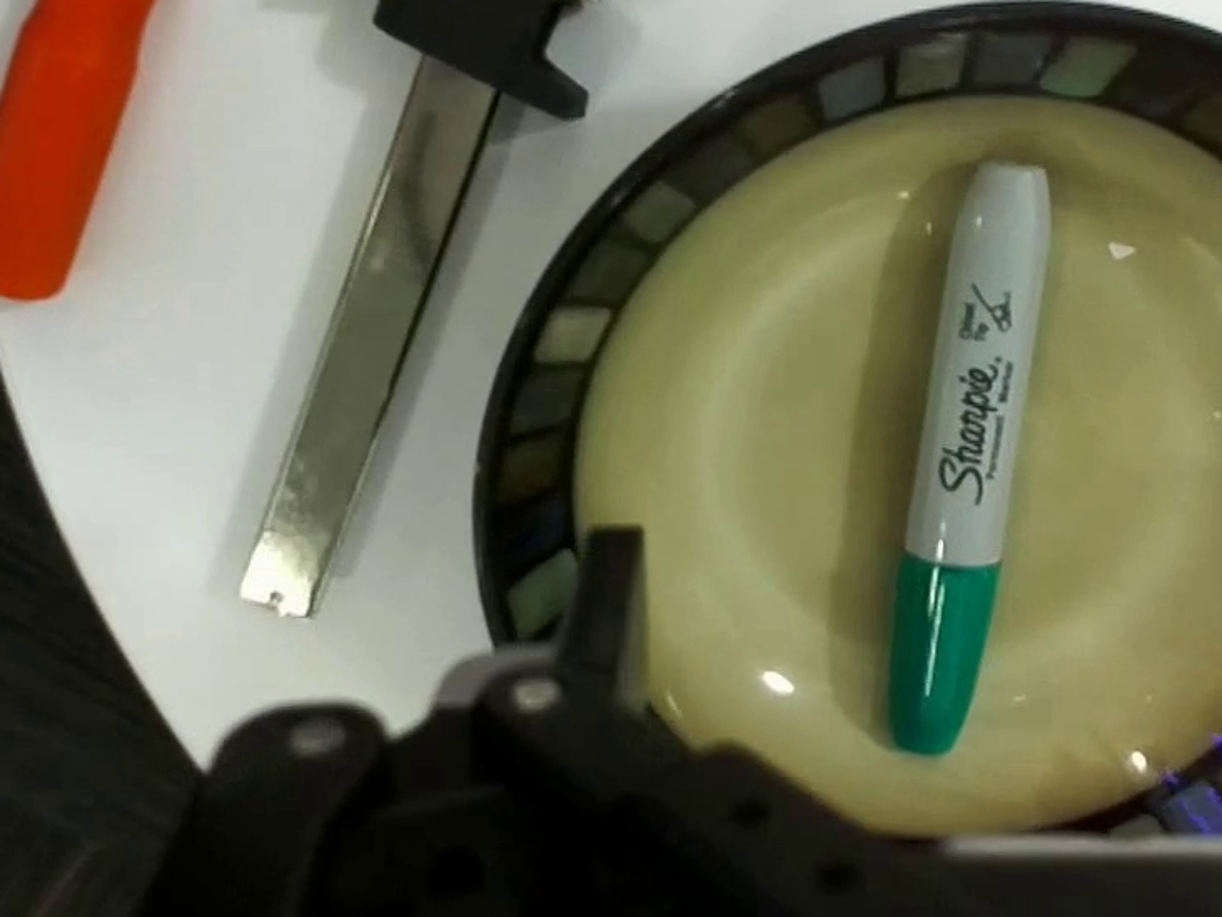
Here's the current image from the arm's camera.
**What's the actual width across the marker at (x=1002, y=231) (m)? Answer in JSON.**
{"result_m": 0.019}

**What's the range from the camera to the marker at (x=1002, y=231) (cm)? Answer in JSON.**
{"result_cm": 22.9}

